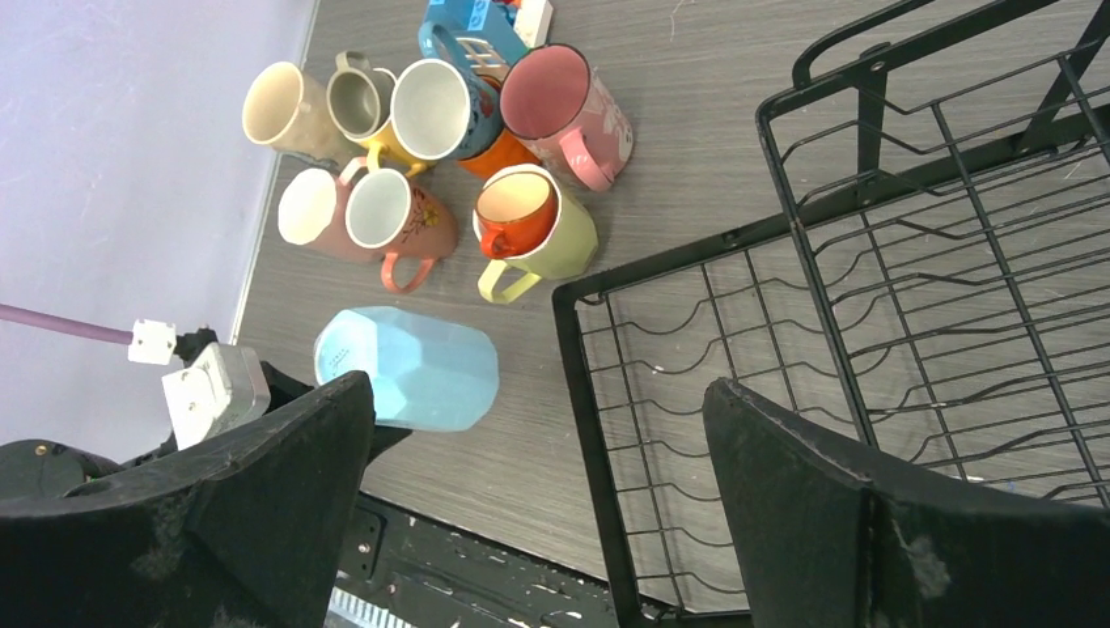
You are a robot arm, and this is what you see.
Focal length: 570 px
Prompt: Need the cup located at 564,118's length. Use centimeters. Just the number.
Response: 13.0

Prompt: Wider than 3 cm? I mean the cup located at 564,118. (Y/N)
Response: Y

